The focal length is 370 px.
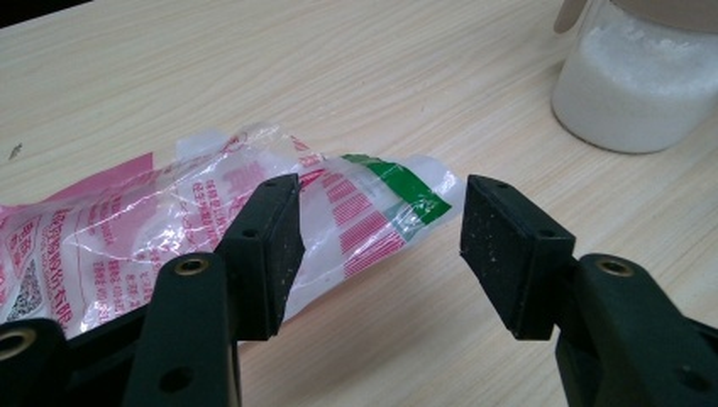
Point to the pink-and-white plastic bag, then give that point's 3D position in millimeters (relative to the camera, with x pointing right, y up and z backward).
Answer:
(170, 221), at (-80, -8, -157)

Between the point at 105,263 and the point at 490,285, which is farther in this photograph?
the point at 105,263

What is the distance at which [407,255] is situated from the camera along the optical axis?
0.187 meters

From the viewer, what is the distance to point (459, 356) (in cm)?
15.7

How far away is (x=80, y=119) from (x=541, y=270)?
0.322 meters

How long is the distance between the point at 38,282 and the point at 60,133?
0.163 metres

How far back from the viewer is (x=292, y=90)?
0.274 meters

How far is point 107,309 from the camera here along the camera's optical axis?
14.2cm

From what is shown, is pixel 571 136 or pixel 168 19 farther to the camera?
pixel 168 19

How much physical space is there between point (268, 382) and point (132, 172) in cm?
13.3

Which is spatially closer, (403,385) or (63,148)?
(403,385)

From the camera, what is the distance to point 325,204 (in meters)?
0.162

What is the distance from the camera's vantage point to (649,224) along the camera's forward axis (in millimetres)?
188

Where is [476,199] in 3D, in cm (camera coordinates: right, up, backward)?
(3.3, 0.1, -10.2)

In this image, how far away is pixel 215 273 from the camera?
2.71 inches

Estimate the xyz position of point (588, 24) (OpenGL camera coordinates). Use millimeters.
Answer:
(127, 98, -200)

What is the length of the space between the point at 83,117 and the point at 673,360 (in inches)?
13.56

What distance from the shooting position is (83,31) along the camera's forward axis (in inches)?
13.91
